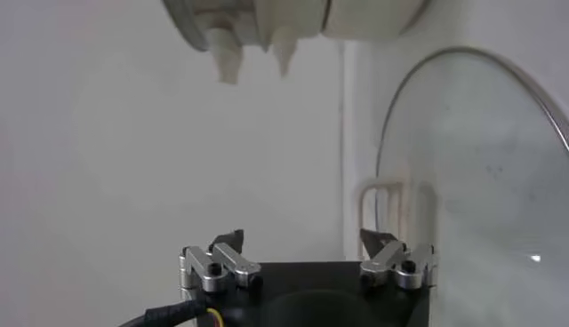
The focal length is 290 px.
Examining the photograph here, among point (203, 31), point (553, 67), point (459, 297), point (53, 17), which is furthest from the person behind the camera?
point (53, 17)

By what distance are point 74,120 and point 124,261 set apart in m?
0.335

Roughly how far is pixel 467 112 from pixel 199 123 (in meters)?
0.529

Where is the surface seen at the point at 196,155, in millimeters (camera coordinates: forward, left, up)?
(637, 197, 24)

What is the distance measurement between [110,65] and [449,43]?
0.634 meters

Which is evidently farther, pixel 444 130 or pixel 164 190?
pixel 164 190

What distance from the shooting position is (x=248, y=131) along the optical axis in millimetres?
632

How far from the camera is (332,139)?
25.15 inches

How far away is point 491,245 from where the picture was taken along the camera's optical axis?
18.5 centimetres

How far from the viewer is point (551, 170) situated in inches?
5.62

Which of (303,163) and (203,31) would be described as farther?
(303,163)

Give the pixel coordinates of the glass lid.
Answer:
(480, 179)

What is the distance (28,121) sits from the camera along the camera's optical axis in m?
0.624

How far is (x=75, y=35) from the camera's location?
0.595 metres

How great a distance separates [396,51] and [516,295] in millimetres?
262

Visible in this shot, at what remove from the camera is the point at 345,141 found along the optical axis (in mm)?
610

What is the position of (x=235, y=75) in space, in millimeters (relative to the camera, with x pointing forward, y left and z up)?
(306, 55, 96)

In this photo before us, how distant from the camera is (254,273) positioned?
0.154 m
